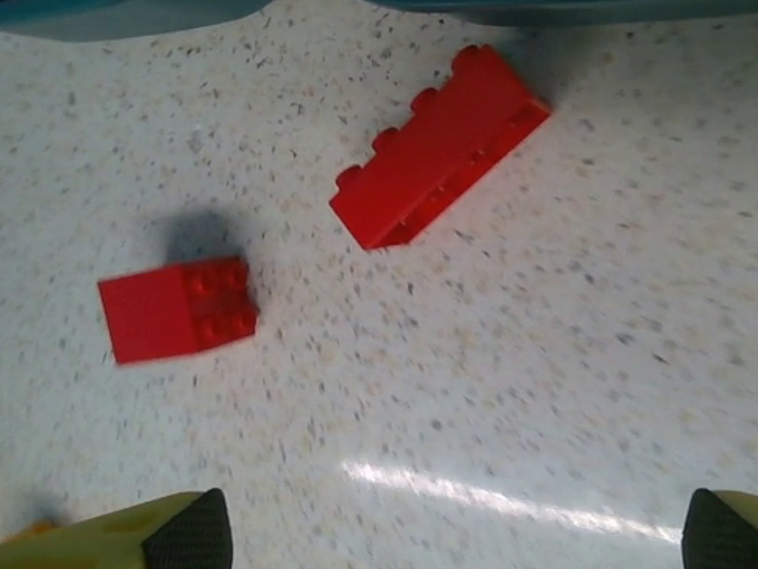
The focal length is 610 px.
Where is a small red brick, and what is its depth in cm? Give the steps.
Location: (180, 308)
Opposite edges: (108, 326), (248, 293)
Size in the image = √((248 − 108)² + (326 − 293)²) = 144 px
Real size ≈ 4.9 cm
Depth = focal length × real size ÷ size in the image = 610 × 4.9 ÷ 144 = 20.8 cm
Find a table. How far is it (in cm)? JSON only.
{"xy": [697, 321], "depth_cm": 17.9}
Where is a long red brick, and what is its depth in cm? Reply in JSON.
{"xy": [438, 149], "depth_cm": 16.5}
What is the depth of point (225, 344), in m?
0.239
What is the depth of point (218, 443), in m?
0.247
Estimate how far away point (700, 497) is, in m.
0.089
